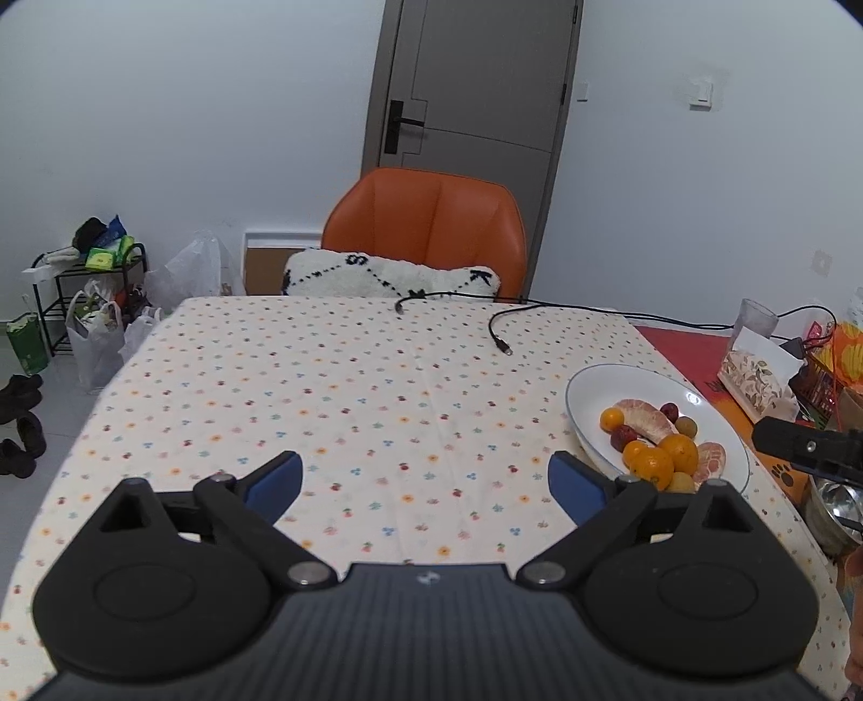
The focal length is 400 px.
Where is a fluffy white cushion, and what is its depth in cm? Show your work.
Location: (313, 273)
Opposite edges: (285, 272), (497, 275)
Apparent size = sqrt((497 - 285)^2 + (275 - 272)^2) = 212 px
True size: about 46.9 cm
Distance = focal length * true size / apparent size = 400 * 46.9 / 212 = 88.5 cm
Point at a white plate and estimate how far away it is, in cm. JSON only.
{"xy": [594, 387], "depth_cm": 39.1}
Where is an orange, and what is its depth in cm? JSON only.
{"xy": [678, 446], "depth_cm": 29.7}
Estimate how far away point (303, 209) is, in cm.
158.9
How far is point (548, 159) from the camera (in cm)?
165.5
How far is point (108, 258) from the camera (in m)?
1.264
